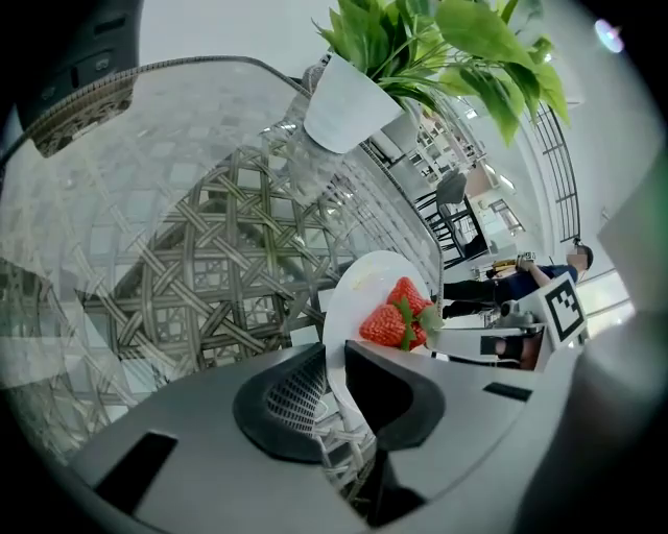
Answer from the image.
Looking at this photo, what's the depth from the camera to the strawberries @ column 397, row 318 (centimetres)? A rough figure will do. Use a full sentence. The strawberries @ column 397, row 318 sits 13 cm from the camera.
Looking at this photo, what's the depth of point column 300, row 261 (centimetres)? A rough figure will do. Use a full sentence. Point column 300, row 261 sits 13 cm from the camera.
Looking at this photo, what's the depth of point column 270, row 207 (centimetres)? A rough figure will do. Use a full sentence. Point column 270, row 207 sits 13 cm from the camera.
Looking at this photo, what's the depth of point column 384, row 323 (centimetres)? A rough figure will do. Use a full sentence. Point column 384, row 323 sits 13 cm from the camera.
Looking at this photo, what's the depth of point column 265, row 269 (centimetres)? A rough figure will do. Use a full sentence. Point column 265, row 269 sits 11 cm from the camera.
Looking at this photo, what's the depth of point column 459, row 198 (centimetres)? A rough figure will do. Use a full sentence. Point column 459, row 198 sits 124 cm from the camera.
